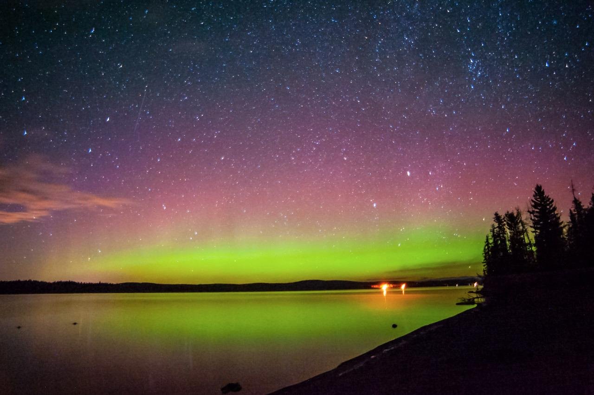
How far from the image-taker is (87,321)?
4381cm

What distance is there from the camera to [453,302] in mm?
59000

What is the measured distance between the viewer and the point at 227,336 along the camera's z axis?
28750 mm

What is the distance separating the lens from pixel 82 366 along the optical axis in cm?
1852

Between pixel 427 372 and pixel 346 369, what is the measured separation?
165 inches

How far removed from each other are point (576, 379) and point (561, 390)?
0.77m

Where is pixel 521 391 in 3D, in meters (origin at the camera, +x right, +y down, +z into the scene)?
(4.04, 3.48, 6.65)

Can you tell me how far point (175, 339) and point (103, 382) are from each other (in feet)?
44.7

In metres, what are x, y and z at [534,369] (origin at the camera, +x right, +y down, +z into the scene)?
(5.05, 3.66, 7.86)

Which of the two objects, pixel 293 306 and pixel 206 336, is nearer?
pixel 206 336

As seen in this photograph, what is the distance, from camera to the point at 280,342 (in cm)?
2477

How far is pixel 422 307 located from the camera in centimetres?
5147

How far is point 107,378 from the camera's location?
1582cm

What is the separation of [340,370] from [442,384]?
5847mm

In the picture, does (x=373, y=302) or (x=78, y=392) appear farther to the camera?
(x=373, y=302)

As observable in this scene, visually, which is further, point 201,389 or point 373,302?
point 373,302

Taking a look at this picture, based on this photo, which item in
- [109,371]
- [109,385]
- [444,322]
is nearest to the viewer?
[109,385]

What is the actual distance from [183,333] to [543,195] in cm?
4758

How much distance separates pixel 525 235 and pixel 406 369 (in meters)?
64.3

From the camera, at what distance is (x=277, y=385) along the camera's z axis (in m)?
13.5

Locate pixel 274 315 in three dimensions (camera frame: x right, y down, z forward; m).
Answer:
(-2.84, 15.22, 47.69)

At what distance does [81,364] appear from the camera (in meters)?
19.0

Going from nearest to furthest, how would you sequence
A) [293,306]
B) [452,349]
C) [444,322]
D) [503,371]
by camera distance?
[503,371]
[452,349]
[444,322]
[293,306]
